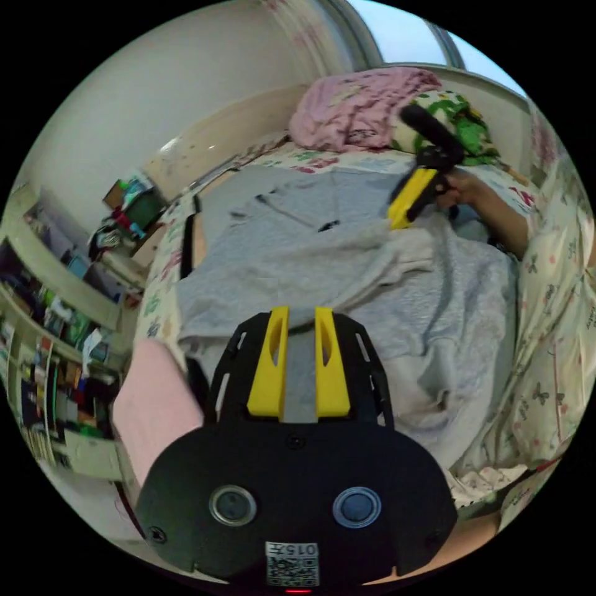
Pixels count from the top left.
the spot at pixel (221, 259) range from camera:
0.48 m
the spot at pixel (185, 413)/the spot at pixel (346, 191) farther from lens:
the spot at pixel (346, 191)
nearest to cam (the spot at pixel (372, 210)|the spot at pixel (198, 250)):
the spot at pixel (372, 210)
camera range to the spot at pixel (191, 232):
0.74 m
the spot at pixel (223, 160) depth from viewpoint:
1.60 m
